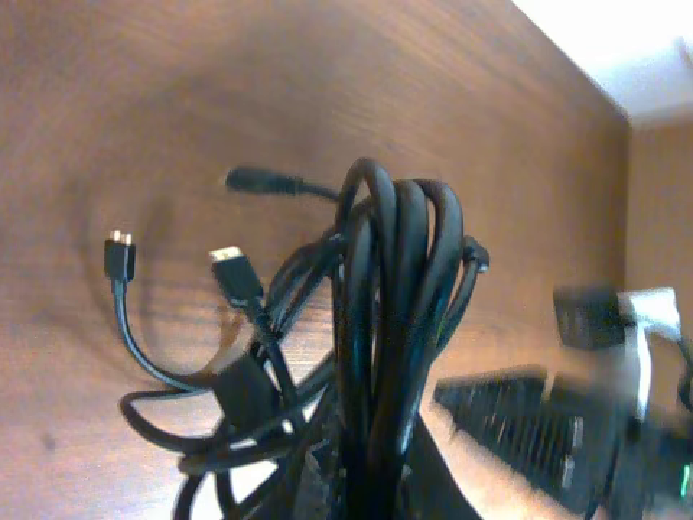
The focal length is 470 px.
**Question:** How far back from the lens is the spot at pixel <487, 146>, in centimeters?
**Answer:** 54.0 cm or so.

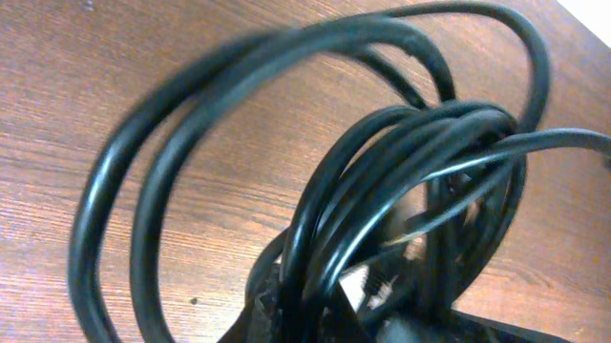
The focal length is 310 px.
**Question:** How far back from the lens is the spot at pixel <530, 21>, in centimeters?
**Answer:** 43.5 cm or so.

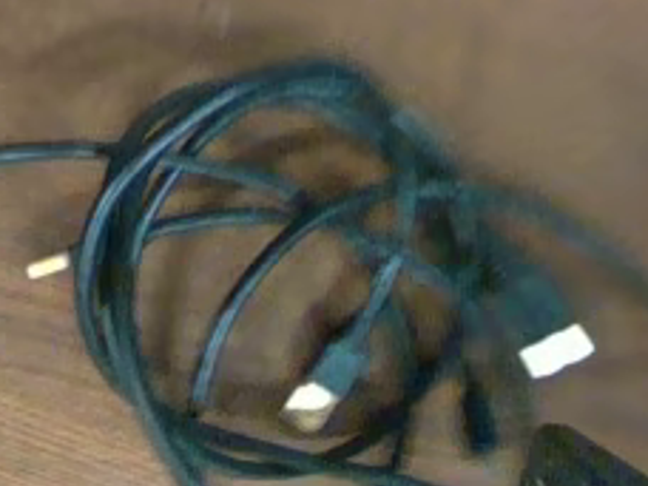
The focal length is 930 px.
**Question:** How far back from the lens is the spot at pixel <254, 262>, in centimeters?
**Answer:** 30.2 cm or so.

